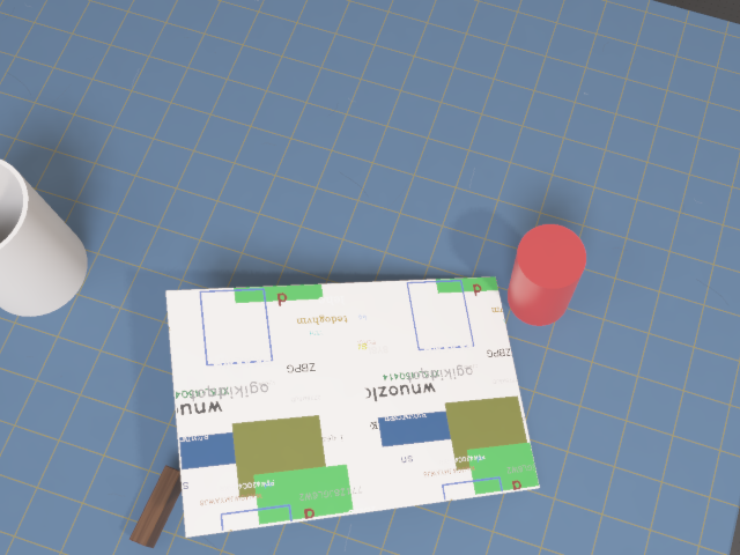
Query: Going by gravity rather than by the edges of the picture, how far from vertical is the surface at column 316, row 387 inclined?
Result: 71 deg
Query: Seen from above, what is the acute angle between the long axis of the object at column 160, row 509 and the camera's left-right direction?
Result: 67 deg
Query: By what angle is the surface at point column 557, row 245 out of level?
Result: 0 deg
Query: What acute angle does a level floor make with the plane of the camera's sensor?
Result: 20 deg
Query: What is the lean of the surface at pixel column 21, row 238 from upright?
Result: 1 deg
